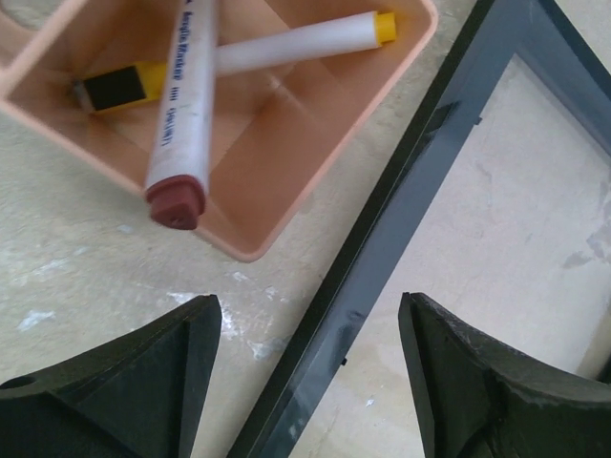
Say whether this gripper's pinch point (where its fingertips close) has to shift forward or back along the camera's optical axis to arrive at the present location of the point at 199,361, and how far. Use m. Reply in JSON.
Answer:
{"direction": "back", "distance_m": 0.020}

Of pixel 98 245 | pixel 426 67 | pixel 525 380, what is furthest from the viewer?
pixel 426 67

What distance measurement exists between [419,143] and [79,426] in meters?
0.184

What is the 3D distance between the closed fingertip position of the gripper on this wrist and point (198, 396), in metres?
0.048

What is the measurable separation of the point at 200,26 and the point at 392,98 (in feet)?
0.386

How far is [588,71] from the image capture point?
24.5 centimetres

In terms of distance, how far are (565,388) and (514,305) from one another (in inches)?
10.11

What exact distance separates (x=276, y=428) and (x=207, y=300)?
0.390 feet

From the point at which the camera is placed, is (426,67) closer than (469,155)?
Yes

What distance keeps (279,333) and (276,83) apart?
0.414 ft

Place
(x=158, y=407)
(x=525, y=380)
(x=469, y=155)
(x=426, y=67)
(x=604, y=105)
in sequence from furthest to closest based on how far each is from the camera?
1. (x=604, y=105)
2. (x=469, y=155)
3. (x=426, y=67)
4. (x=158, y=407)
5. (x=525, y=380)

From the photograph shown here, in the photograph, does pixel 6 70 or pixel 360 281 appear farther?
pixel 360 281

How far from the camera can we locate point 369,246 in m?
0.213

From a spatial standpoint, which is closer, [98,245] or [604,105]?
[98,245]

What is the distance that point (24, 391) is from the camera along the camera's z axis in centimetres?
6.5

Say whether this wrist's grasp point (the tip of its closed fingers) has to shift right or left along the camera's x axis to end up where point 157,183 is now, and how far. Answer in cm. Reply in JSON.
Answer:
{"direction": "left", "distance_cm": 3.3}

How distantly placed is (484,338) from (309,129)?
79mm

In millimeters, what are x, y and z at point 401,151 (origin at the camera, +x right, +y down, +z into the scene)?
(50, -41, 212)

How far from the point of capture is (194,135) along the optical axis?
0.092 metres

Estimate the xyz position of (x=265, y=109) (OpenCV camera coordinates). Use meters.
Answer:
(-0.017, -0.052, 0.181)

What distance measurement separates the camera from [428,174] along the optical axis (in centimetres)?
21.3

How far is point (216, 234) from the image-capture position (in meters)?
0.102

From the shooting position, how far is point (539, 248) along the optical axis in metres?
0.283

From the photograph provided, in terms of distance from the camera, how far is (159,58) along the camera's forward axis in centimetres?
16.3

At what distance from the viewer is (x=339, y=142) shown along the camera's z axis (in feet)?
0.353

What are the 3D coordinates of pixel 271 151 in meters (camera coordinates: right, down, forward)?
(-0.012, -0.027, 0.145)

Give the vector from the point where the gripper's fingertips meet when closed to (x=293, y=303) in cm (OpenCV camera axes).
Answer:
(-0.8, 1.3, 7.1)
